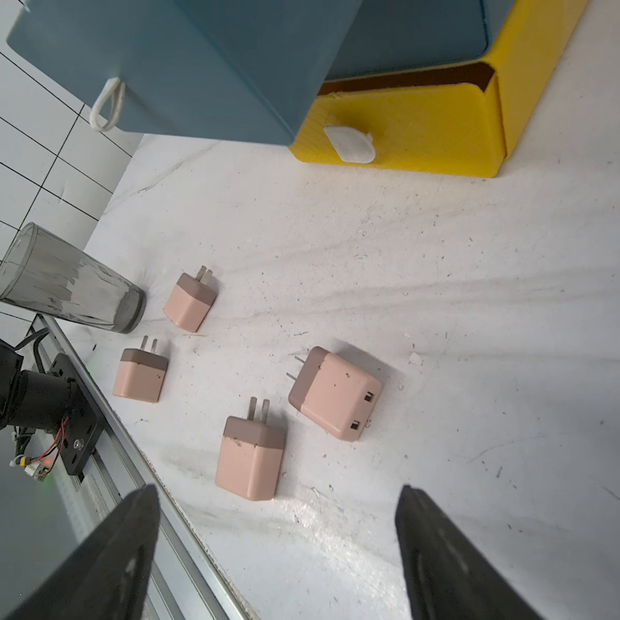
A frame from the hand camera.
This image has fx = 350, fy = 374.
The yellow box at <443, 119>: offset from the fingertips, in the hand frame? 9.2 centimetres right, 9.0 centimetres up, 16.0 centimetres forward
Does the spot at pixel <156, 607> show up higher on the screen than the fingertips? no
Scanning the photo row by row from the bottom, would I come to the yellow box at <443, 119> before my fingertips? no
